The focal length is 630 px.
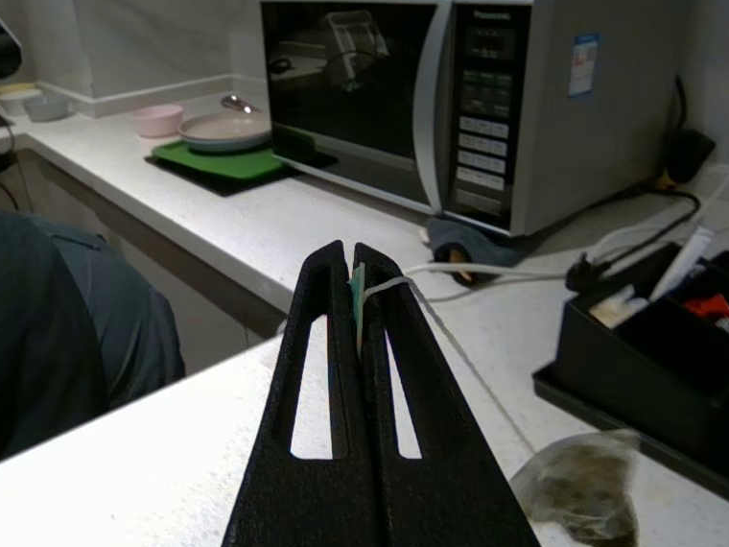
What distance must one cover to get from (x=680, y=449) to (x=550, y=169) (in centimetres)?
35.7

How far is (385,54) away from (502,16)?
0.161 m

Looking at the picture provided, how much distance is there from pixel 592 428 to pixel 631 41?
0.469m

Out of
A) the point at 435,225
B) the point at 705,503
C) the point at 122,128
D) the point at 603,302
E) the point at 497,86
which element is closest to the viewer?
the point at 705,503

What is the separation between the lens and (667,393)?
0.443 metres

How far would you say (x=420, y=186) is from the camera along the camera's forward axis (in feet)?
2.593

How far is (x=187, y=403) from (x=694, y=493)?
1.240 ft

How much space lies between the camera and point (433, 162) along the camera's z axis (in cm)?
73.9

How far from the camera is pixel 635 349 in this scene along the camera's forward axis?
0.452 meters

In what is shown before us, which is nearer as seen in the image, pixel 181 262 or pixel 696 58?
pixel 696 58

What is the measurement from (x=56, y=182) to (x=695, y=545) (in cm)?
133.6

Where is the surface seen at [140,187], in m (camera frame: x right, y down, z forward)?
(-0.368, -0.141, 1.001)

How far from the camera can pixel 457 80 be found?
2.295ft

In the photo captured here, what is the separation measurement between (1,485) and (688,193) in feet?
2.875

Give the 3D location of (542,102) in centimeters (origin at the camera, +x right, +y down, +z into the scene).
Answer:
(17.6, -17.2, 66.3)

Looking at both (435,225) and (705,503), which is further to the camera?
(435,225)

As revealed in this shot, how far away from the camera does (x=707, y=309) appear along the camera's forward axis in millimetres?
539

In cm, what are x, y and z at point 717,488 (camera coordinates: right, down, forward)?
(23.2, 14.4, 43.7)

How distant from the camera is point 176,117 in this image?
4.110ft

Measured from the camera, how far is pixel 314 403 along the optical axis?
0.513 m

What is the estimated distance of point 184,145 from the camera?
1148 millimetres

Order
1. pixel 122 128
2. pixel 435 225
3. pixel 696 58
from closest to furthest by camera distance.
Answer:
1. pixel 435 225
2. pixel 696 58
3. pixel 122 128

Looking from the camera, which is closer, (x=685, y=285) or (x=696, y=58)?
(x=685, y=285)
